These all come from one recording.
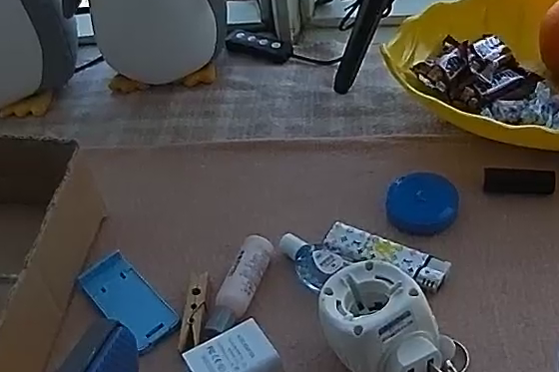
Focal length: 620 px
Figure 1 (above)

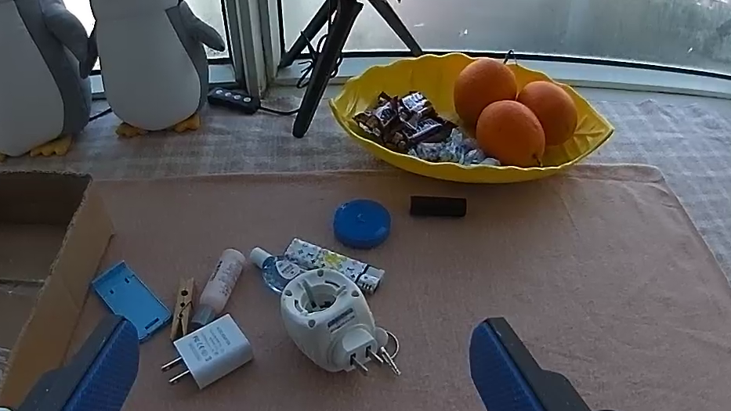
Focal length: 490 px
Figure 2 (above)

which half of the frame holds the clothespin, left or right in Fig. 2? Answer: left
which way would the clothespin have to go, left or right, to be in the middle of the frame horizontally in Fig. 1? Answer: right
